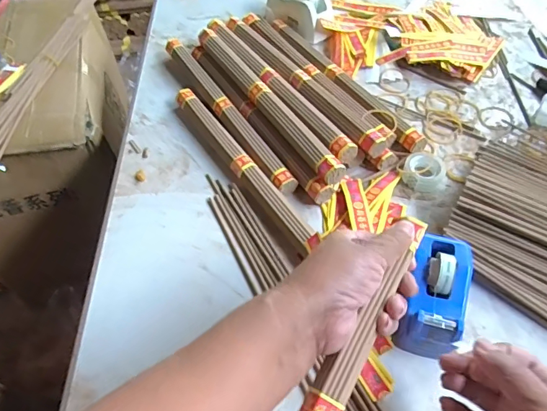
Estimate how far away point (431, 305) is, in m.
0.378
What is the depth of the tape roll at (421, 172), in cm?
51.8
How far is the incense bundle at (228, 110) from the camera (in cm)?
58.1
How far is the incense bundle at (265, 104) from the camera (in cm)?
55.8
